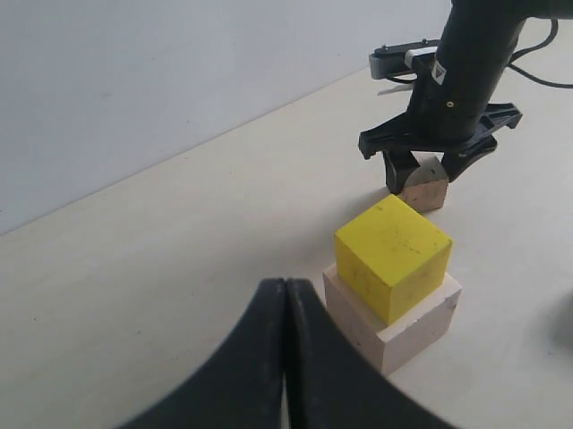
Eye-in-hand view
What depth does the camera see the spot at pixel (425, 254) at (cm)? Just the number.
30.6
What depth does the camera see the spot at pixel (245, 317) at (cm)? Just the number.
9.3
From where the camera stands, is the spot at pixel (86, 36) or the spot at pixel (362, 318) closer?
spot at pixel (362, 318)
